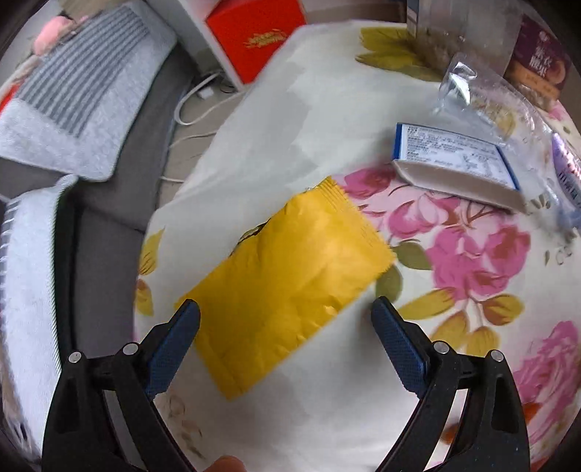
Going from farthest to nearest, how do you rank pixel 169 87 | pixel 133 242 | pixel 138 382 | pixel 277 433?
pixel 169 87
pixel 133 242
pixel 277 433
pixel 138 382

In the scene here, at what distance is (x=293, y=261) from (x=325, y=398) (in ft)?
0.262

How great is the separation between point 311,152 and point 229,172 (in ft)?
0.241

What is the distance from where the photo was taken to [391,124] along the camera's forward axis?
0.463ft

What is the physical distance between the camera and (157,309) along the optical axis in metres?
0.147

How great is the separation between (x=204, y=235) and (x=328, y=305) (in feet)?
0.337

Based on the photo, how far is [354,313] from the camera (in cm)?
11.1

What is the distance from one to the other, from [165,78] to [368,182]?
760mm

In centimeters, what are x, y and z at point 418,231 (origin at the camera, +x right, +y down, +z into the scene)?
(7.2, -0.3, 11.3)

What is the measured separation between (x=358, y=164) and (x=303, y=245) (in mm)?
76

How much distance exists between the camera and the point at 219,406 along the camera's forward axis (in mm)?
112

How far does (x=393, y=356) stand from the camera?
0.260ft

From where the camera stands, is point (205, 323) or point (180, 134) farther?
point (180, 134)

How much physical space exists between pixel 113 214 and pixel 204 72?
714 mm

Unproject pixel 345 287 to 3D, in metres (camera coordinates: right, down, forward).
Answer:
(0.025, 0.024, 0.100)

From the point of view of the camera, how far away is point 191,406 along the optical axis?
11.6cm

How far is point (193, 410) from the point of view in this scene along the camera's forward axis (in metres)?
0.114

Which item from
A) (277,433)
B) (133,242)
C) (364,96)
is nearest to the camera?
(277,433)

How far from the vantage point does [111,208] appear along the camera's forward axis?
1.166ft

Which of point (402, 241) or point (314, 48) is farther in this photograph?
point (314, 48)

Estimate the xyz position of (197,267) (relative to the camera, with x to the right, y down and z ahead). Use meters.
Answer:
(-0.065, 0.022, 0.148)

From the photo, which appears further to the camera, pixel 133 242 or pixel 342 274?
pixel 133 242

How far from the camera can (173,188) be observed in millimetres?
535
